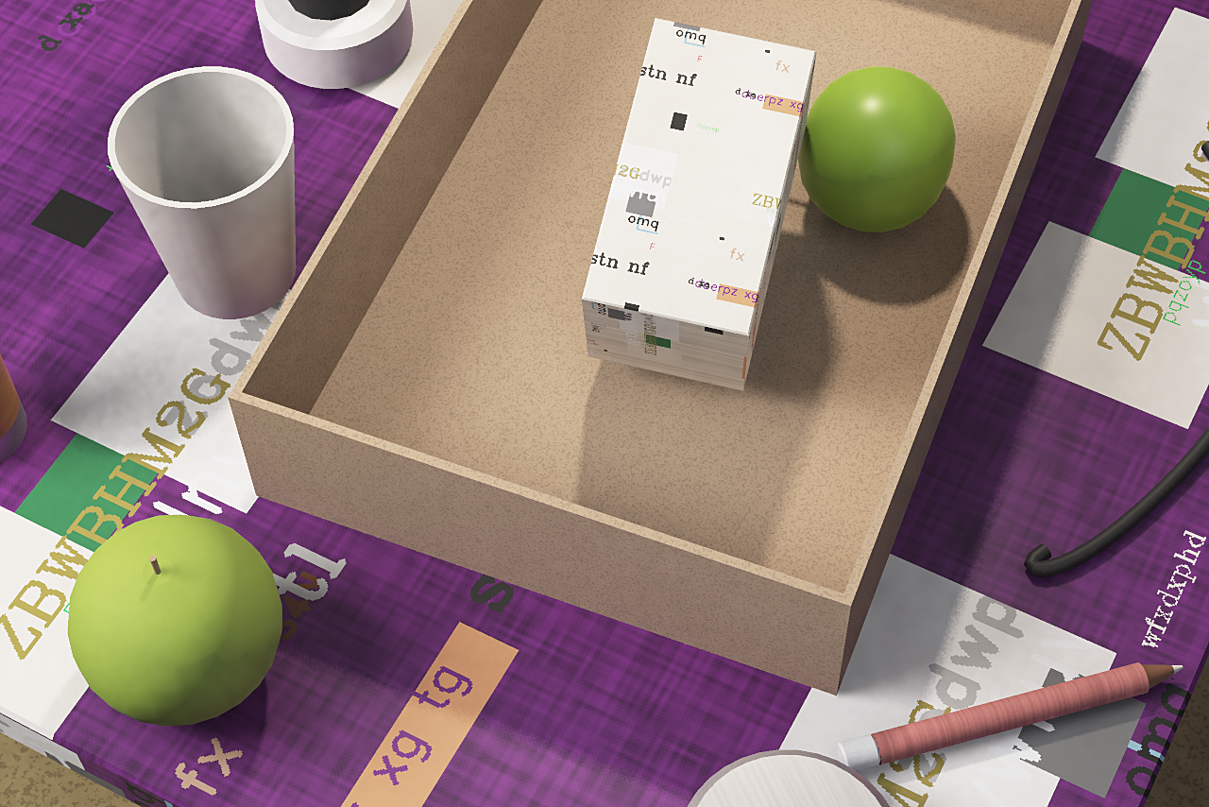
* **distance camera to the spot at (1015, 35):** 106.8 cm
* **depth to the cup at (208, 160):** 97.8 cm
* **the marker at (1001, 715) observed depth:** 85.6 cm
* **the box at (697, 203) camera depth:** 88.3 cm
